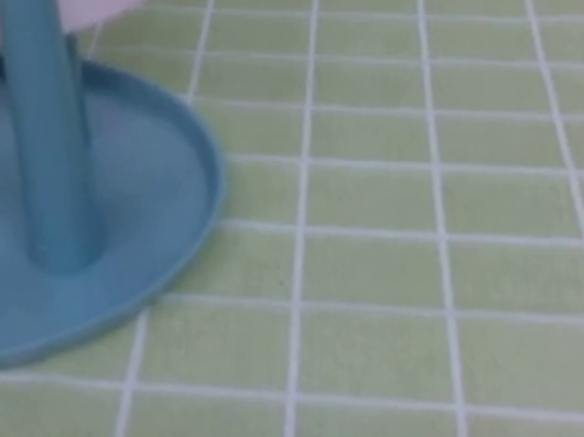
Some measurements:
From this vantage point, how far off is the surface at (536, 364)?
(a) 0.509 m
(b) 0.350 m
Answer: b
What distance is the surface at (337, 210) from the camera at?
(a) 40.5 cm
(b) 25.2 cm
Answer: a
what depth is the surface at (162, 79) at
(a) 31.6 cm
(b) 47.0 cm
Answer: b
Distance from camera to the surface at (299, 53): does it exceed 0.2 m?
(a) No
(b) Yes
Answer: b
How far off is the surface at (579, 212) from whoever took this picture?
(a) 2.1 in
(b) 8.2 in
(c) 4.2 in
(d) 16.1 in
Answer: d
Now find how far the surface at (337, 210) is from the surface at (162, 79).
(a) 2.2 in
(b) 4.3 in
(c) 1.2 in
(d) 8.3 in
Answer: b
